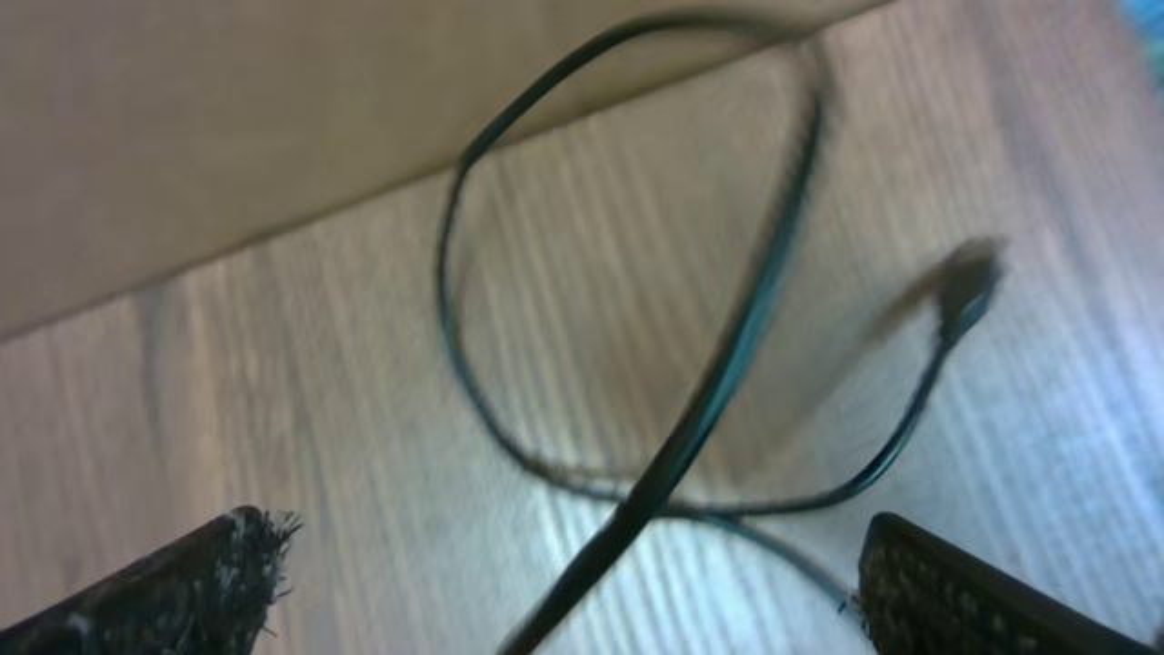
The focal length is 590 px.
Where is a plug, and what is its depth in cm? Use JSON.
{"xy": [972, 273], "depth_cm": 21.5}
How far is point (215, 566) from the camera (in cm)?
7.7
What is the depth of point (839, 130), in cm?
22.6
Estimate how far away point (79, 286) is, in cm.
27.0
